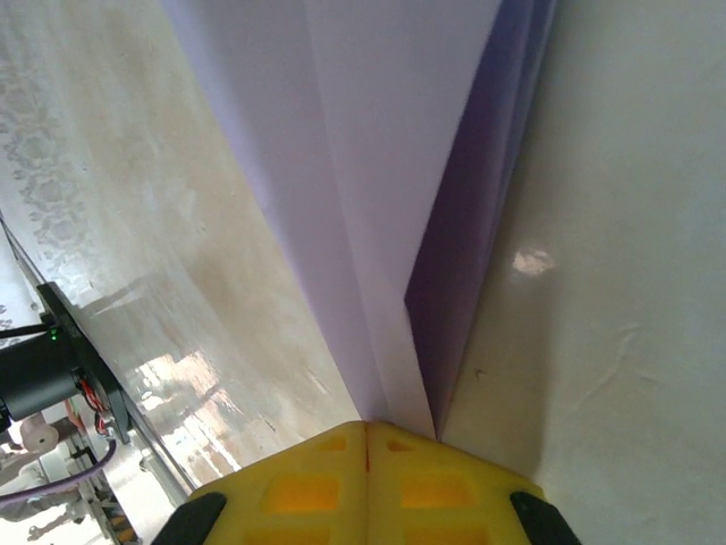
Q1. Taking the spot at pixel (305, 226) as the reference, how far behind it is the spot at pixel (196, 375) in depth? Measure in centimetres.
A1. approximately 8.8 cm

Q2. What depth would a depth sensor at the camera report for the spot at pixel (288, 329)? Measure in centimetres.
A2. approximately 10.5 cm

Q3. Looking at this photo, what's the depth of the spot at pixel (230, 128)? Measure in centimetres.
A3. approximately 9.3 cm

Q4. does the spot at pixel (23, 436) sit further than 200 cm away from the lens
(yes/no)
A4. no

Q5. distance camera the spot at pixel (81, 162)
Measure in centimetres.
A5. approximately 19.0 cm

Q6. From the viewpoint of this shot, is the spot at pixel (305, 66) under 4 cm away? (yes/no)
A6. no

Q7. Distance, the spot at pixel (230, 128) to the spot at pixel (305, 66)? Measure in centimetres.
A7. approximately 2.9 cm

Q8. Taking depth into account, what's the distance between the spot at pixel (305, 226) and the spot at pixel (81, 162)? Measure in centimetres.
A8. approximately 15.7 cm

